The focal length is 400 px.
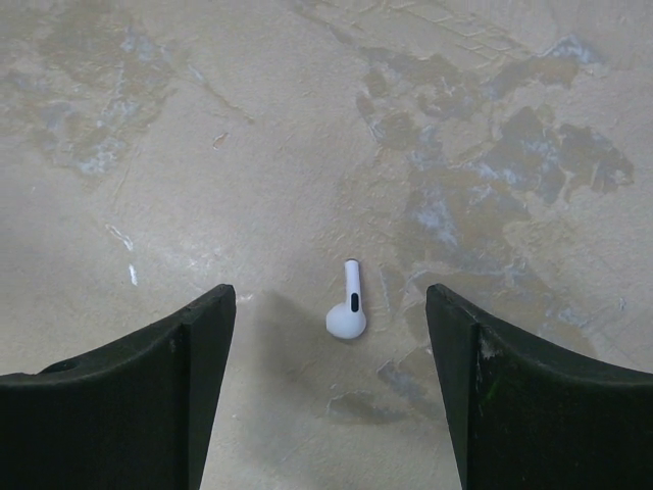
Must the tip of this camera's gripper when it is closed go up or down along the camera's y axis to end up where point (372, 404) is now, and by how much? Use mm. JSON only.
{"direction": "down", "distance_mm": 50}

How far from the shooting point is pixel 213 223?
0.598ft

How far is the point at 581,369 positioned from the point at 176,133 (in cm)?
18.3

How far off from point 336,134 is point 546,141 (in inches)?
3.73

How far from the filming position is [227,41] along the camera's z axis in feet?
0.628

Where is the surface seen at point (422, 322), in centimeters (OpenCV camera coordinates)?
(3.9, 3.1, 17.3)

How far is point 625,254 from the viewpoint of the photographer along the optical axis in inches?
6.77

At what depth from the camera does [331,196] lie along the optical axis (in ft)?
0.593

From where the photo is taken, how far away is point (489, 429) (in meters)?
0.091

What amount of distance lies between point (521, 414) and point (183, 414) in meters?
0.077

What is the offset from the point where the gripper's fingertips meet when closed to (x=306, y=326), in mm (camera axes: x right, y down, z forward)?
(-11, 17, 26)

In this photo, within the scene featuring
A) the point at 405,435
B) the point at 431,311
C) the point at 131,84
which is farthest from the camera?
the point at 131,84

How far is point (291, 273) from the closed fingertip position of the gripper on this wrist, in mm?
34

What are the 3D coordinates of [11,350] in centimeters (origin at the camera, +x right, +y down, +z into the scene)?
(-14.7, 4.6, 18.1)

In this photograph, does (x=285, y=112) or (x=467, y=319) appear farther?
(x=285, y=112)

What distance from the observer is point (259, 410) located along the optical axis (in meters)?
0.173

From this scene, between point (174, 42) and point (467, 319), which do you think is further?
point (174, 42)

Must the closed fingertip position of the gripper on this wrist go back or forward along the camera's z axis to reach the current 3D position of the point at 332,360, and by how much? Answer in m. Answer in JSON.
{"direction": "forward", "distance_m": 0.024}

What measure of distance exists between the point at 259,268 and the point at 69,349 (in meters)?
0.094

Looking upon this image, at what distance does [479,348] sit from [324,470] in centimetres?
10.8

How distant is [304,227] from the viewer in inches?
7.09

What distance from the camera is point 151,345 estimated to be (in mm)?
88

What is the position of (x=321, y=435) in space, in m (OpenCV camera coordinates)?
(-0.005, 0.079, 0.170)

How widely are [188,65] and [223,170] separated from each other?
56 millimetres

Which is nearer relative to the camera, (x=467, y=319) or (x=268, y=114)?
(x=467, y=319)

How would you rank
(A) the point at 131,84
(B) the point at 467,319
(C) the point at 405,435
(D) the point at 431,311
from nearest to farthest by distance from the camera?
(B) the point at 467,319 < (D) the point at 431,311 < (C) the point at 405,435 < (A) the point at 131,84

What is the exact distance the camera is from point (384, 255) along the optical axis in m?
0.177
